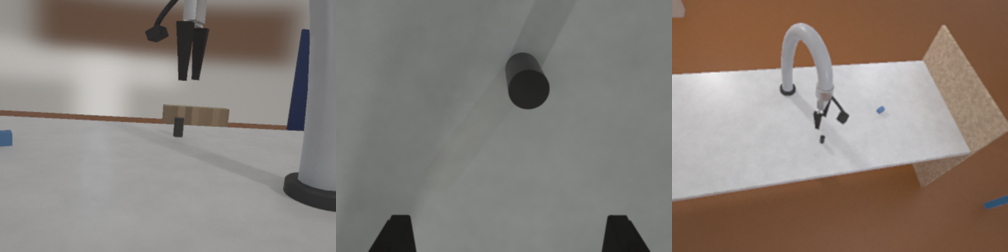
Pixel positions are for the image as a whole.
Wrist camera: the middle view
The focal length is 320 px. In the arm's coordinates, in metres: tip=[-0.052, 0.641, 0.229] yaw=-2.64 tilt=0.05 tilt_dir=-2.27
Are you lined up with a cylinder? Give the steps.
Cylinder: at (526, 81)
Spot straight below the gripper: (499, 101)
Offset right in the image ≈ 0.015 m
Offset up in the image ≈ 0.031 m
Image right, in the arm's axes = (cos(yaw), sin(yaw)) = (cos(-2.64), sin(-2.64)) = (-0.877, -0.481)
Image up, in the arm's axes = (-sin(yaw), cos(yaw)) = (0.481, -0.877)
Move = offset right * image right + offset up * image up = 0.015 * (-0.877, -0.481) + 0.031 * (0.481, -0.877) = (0.002, -0.034) m
Target = tip + move = (-0.052, 0.641) + (0.002, -0.034) = (-0.050, 0.607) m
Distance to move = sqrt(0.002^2 + (-0.034)^2) = 0.034 m
Lined up (within 0.02 m)? 0.034 >= 0.02, so no
